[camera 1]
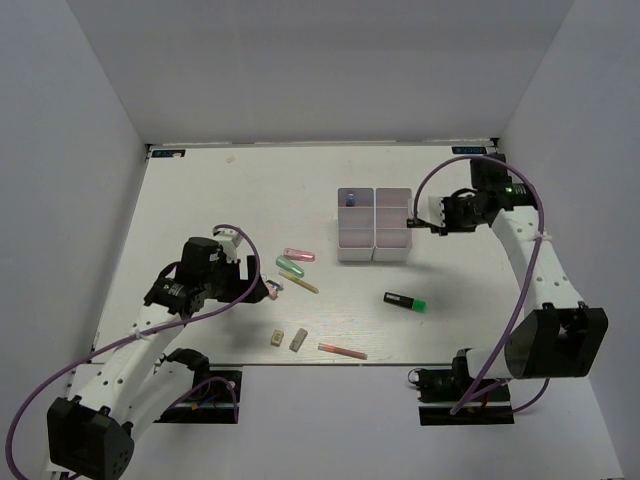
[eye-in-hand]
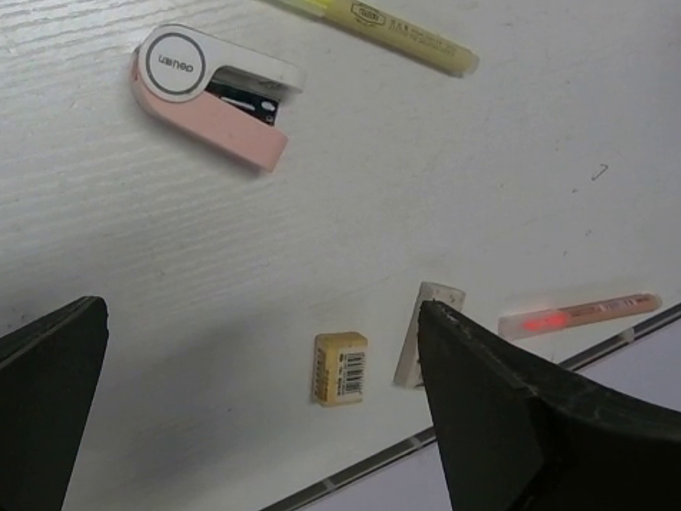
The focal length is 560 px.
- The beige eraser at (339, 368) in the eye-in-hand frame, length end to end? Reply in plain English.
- The estimated length of the beige eraser at (339, 368) in the eye-in-hand frame is 3.5 cm.
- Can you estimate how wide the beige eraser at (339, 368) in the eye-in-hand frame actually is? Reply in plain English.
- The estimated width of the beige eraser at (339, 368) in the eye-in-hand frame is 2.4 cm.
